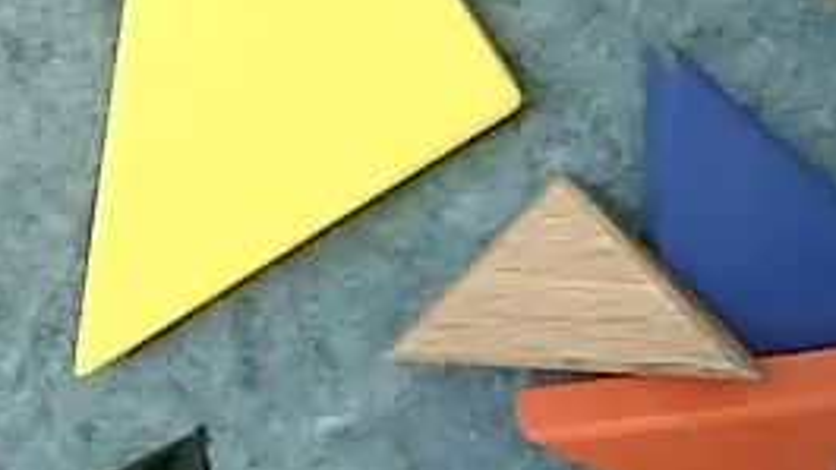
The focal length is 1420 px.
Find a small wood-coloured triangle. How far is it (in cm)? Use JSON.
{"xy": [572, 294], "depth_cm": 17.5}
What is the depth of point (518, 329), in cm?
17.9
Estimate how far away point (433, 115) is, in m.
0.168
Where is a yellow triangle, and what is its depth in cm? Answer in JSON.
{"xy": [266, 20], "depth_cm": 16.4}
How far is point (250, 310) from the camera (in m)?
0.189
